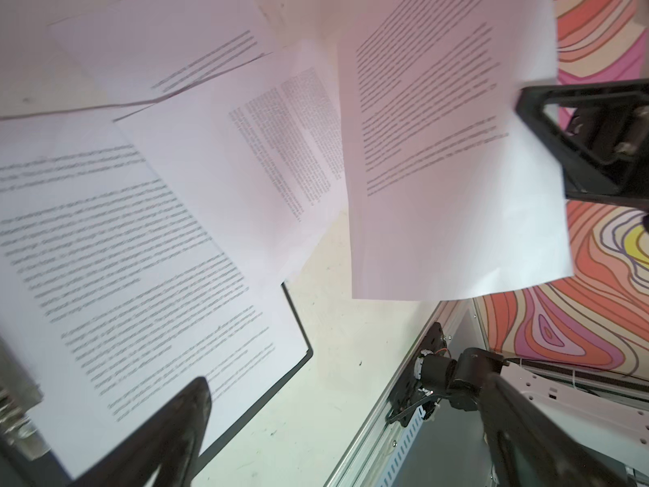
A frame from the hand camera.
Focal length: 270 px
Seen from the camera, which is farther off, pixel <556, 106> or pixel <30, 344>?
Pixel <30, 344>.
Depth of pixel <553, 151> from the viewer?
17.4 centimeters.
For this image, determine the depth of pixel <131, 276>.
24.8 centimeters.
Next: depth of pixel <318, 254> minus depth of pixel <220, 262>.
8.5 centimeters.
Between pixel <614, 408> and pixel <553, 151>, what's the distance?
36.4 centimeters.
